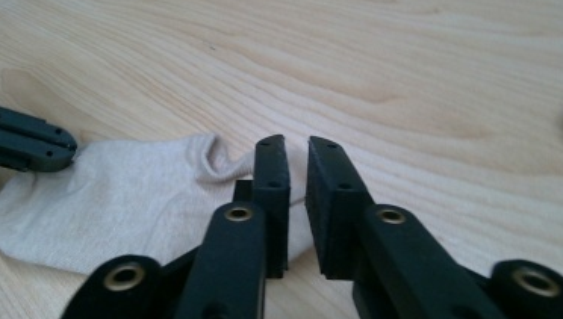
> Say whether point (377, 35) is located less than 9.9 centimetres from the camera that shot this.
No
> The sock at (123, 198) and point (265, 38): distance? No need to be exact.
About 15 centimetres
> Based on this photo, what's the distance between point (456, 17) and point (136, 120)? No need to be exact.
About 23 centimetres
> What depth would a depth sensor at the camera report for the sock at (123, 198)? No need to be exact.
About 16 centimetres
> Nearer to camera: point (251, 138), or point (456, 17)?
Point (251, 138)
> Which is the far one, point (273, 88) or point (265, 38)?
Point (265, 38)
